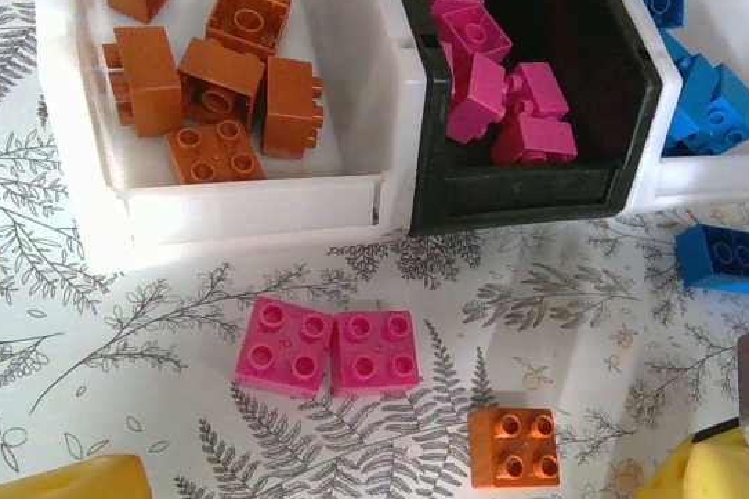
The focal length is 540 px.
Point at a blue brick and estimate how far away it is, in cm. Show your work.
Location: (733, 257)
Endpoints: (730, 291), (738, 229)
Size in pixels = sqrt((738 - 730)^2 + (291 - 229)^2) = 63 px
Physical size: about 3.7 cm
Depth = focal length * physical size / size in pixels = 540 * 3.7 / 63 = 31.7 cm
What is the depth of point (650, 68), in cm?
24.5
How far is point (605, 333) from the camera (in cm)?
28.1
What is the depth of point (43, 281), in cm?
20.2
